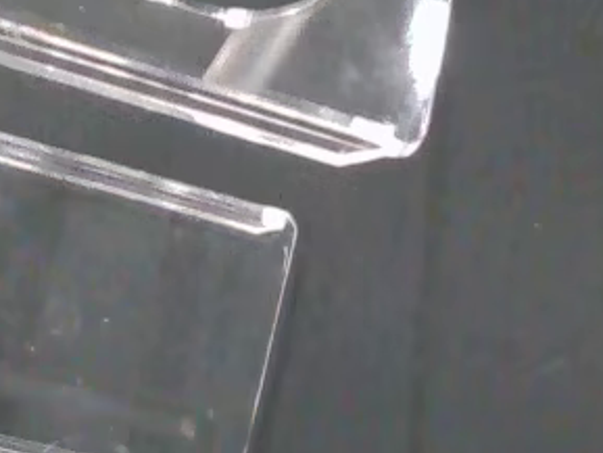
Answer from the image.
real distance the surface at (499, 399) to the surface at (213, 211)	10.9 centimeters.
the surface at (359, 26) vs the surface at (205, 280) nearer	The surface at (359, 26).
the surface at (499, 399) observed depth	40.2 centimeters.
